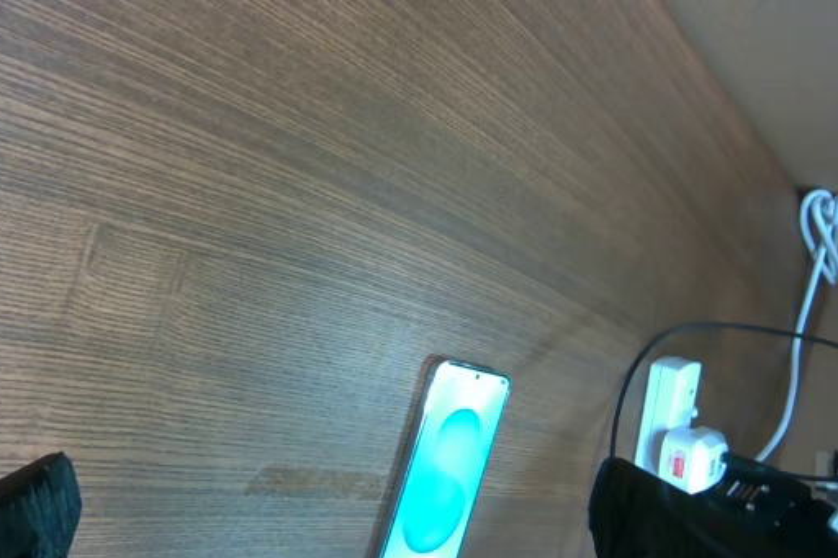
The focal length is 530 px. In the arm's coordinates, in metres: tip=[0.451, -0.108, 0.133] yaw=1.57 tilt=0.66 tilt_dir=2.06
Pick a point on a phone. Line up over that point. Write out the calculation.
Phone: at (467, 390)
Where the gripper would land: (135, 330)
Error right in the image ≈ 0.189 m
Error up in the image ≈ -0.059 m
Image right, in the arm's axes = (cos(yaw), sin(yaw)) = (cos(1.57), sin(1.57)) = (0.001, 1.000)
Image up, in the arm's axes = (-sin(yaw), cos(yaw)) = (-1.000, 0.001)
Move = error right · image right + error up · image up = 0.189 · (0.001, 1.000) + (-0.059) · (-1.000, 0.001) = (0.059, 0.189) m
Target = tip + move = (0.451, -0.108) + (0.059, 0.189) = (0.510, 0.081) m
Length of the move = √(0.059² + 0.189²) = 0.198 m
Lined up already (within 0.02 m)? 0.198 ≥ 0.02, so no
